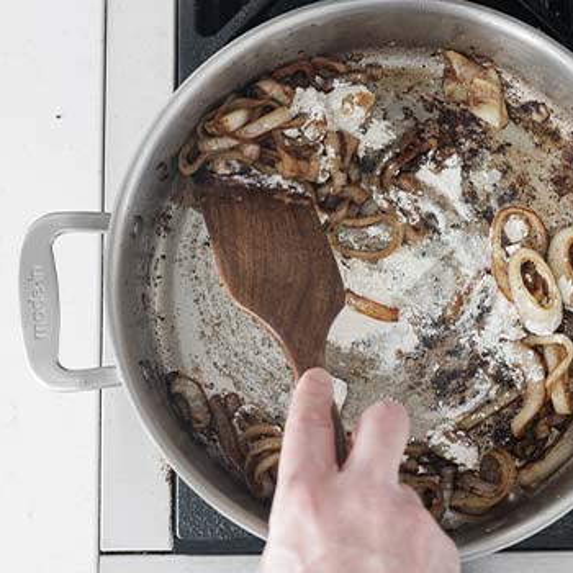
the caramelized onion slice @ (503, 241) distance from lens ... 94.3 centimetres.
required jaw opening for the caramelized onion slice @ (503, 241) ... 3.6 centimetres.
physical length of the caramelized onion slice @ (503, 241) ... 5.3 centimetres.
